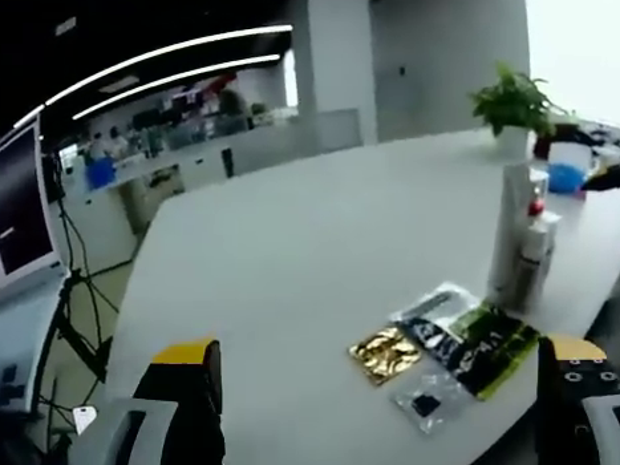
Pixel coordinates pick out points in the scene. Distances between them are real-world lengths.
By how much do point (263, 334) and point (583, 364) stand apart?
1.127 feet

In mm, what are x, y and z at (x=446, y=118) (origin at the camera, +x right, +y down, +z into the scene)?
(1362, -1177, 2467)

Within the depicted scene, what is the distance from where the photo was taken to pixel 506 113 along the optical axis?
2.515 ft

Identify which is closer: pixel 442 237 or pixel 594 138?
pixel 442 237

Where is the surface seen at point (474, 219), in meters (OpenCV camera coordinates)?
(0.330, -0.024, 0.498)

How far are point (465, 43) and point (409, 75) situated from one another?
0.811m

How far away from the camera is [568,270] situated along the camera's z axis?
0.972 feet

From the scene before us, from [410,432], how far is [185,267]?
0.496 metres

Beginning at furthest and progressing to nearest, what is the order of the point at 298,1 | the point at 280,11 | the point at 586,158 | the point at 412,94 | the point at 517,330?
the point at 280,11, the point at 412,94, the point at 298,1, the point at 586,158, the point at 517,330

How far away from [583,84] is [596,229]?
195.6 centimetres

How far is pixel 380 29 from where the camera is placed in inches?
107.71

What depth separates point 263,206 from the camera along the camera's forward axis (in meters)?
0.765

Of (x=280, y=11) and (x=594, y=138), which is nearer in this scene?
(x=594, y=138)

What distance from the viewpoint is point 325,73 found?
246.2 centimetres

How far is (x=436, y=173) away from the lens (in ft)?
2.593

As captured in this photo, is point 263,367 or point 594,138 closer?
point 263,367

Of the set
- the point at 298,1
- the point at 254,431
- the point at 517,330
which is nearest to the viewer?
the point at 254,431

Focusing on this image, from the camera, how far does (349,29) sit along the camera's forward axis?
2299 mm

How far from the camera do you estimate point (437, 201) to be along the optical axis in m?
0.608

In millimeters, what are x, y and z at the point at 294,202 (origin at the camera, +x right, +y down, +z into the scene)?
(-43, -79, 751)

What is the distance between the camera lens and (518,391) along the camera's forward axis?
7.36 inches

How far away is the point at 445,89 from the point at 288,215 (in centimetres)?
257.2

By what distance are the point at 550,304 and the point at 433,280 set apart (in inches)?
6.94
